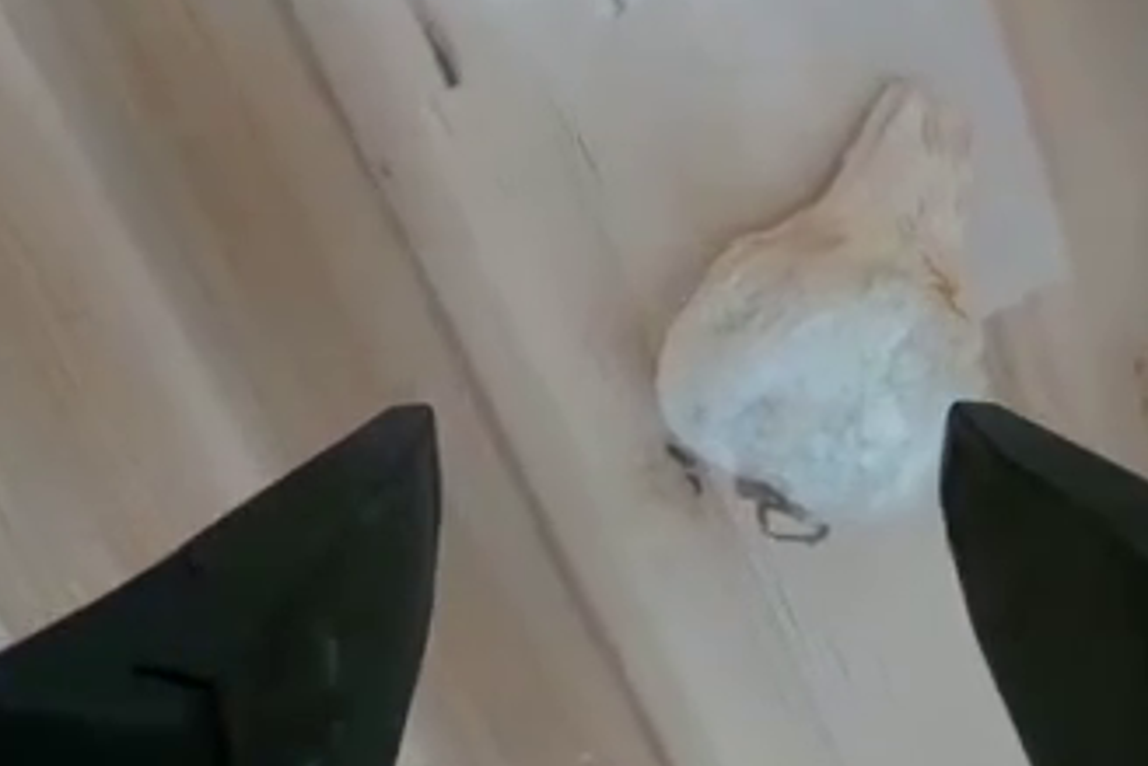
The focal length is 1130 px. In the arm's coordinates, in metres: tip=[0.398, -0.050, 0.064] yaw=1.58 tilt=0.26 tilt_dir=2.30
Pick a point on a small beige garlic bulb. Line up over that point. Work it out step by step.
Small beige garlic bulb: at (820, 372)
Spot straight below the gripper: (578, 310)
Error right in the image ≈ 0.024 m
Error up in the image ≈ -0.001 m
Image right, in the arm's axes = (cos(yaw), sin(yaw)) = (cos(1.58), sin(1.58)) = (-0.009, 1.000)
Image up, in the arm's axes = (-sin(yaw), cos(yaw)) = (-1.000, -0.009)
Move = error right × image right + error up × image up = 0.024 × (-0.009, 1.000) + (-0.001) × (-1.000, -0.009) = (0.001, 0.024) m
Goal = tip + move = (0.398, -0.050) + (0.001, 0.024) = (0.399, -0.026) m
Distance to move = √(0.001² + 0.024²) = 0.024 m
Lined up before moving (within 0.02 m)? 0.024 ≥ 0.02, so no
